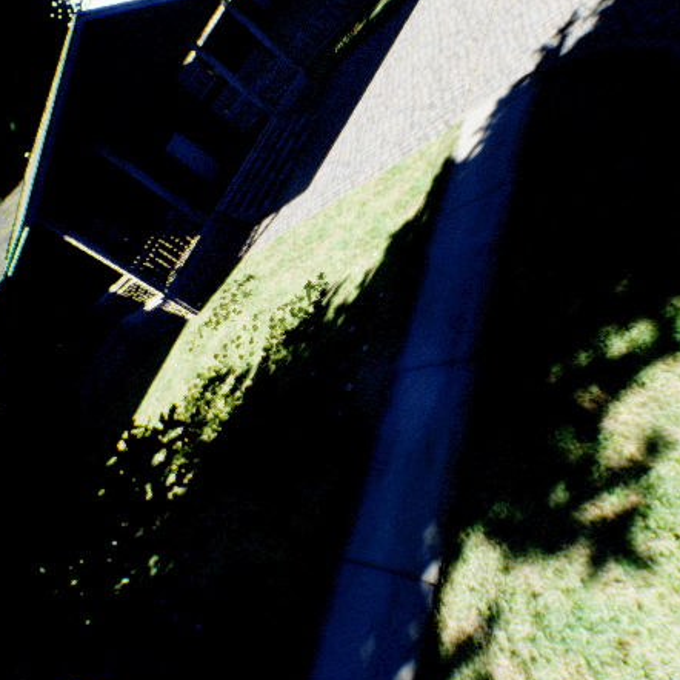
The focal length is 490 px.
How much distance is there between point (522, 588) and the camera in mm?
3131

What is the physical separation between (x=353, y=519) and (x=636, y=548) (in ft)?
7.86

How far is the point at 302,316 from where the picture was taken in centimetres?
808

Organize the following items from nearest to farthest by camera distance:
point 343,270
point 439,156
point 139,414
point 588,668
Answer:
point 588,668, point 439,156, point 343,270, point 139,414

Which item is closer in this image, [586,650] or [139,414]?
[586,650]

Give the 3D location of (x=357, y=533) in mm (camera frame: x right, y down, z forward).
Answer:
(155, 1620, 4461)

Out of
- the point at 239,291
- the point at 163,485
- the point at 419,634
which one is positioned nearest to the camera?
the point at 419,634

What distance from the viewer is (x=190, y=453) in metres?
8.52

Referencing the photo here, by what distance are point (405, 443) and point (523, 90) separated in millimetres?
4829

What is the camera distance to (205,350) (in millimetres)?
11305

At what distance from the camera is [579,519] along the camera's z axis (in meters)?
3.05

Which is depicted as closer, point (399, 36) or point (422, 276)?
point (422, 276)

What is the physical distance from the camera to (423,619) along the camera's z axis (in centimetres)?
357

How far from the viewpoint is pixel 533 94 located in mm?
5836

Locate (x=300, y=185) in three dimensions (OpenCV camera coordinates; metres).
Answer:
(-1.04, -4.14, 12.66)

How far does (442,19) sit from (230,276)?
8.38 m

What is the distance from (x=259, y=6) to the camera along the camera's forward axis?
32173mm

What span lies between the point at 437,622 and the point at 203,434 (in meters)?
6.00

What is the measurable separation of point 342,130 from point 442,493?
1090 cm

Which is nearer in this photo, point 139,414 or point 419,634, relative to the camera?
point 419,634

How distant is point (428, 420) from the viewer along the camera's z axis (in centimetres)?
446

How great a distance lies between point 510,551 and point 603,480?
75 cm

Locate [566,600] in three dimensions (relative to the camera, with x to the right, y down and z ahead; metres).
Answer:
(1.26, 1.42, 2.91)
